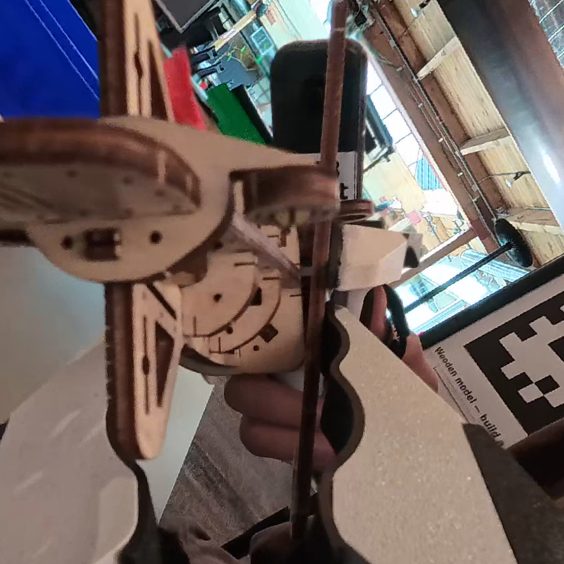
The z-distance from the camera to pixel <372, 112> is 2.58 m.
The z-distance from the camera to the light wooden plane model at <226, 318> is 0.12 m.
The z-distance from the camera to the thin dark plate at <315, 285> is 0.12 m.
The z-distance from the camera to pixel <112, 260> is 0.07 m.
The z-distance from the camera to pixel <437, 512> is 0.07 m.
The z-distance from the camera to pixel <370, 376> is 0.11 m.
